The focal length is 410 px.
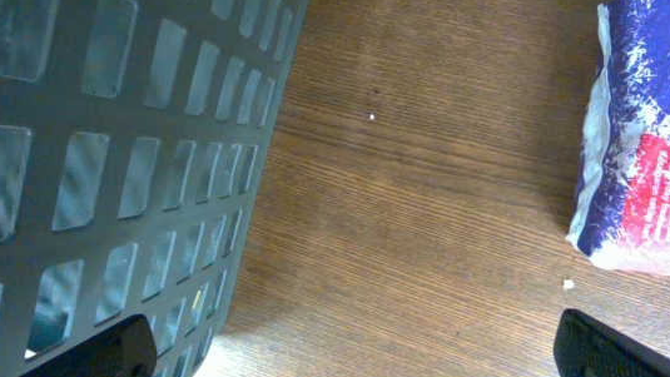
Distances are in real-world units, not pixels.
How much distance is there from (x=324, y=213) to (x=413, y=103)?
0.298ft

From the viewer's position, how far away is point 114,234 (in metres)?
0.13

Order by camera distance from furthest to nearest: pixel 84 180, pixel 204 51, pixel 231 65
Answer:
pixel 231 65 → pixel 204 51 → pixel 84 180

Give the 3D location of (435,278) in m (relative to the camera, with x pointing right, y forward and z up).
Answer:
(0.063, 0.251, -0.056)

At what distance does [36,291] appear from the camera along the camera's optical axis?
109 mm

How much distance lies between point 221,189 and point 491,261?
0.16m

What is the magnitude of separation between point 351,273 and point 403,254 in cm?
3.7

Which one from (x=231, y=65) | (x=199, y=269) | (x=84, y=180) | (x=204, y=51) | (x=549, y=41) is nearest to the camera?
(x=84, y=180)

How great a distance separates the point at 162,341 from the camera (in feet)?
0.60

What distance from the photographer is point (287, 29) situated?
0.750ft

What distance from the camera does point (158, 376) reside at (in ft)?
0.62

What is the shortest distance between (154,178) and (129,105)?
0.03 meters

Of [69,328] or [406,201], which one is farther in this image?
[406,201]

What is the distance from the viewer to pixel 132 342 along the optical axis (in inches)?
3.52

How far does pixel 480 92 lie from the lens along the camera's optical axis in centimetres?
24.0

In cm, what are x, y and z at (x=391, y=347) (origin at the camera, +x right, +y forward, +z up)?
(3.7, 26.0, -10.3)

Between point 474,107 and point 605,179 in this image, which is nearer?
point 605,179

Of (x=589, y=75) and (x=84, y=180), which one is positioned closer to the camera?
(x=84, y=180)

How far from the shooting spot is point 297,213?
275mm

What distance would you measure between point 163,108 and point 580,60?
0.22 meters

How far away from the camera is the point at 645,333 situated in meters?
0.22

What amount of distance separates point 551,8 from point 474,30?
0.04 m

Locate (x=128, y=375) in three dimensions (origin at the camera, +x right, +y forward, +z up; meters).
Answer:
(-0.044, 0.088, -0.040)
